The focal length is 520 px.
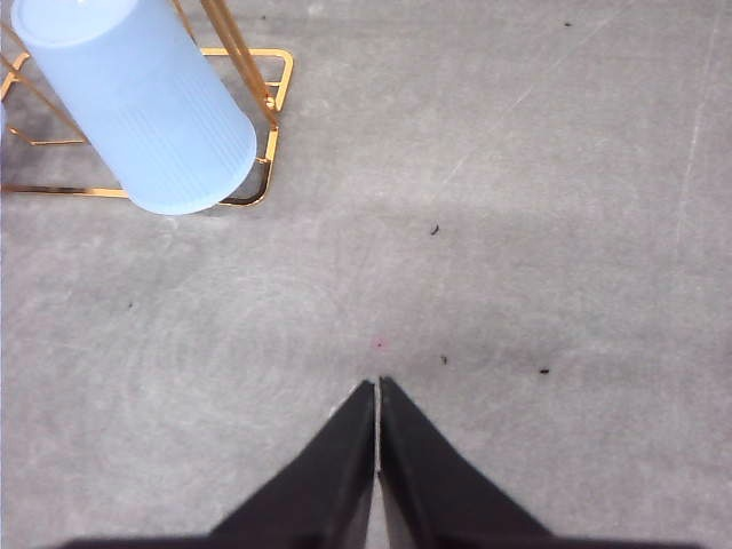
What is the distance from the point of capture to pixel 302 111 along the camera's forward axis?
1.190 ft

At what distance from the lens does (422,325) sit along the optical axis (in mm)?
295

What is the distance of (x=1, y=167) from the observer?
0.38 metres

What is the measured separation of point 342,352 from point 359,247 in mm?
66

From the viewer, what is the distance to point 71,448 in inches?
11.53

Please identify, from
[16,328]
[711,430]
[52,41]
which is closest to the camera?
[52,41]

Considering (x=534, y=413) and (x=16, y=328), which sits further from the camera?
(x=16, y=328)

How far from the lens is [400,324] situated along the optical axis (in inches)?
11.68

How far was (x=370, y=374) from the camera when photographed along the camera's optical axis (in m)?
0.29

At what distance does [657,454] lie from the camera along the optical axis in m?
0.26

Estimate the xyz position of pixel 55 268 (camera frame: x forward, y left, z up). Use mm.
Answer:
(339, 209, 3)

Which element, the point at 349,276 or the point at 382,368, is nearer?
the point at 382,368

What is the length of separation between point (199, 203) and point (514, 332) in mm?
189

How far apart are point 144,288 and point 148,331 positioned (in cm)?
2.9

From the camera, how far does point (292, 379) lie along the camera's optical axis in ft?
0.96

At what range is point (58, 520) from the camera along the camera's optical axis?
0.914 feet

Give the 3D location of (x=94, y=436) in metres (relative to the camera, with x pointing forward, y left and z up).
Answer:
(0.294, 0.159, -0.092)

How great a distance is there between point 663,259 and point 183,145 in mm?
265

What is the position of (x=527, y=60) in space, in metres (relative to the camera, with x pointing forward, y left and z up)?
(0.355, -0.104, 0.145)

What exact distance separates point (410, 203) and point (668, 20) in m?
0.22

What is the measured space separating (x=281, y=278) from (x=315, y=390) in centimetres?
7.2

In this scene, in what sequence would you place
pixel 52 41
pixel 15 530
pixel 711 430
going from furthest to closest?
pixel 15 530
pixel 711 430
pixel 52 41
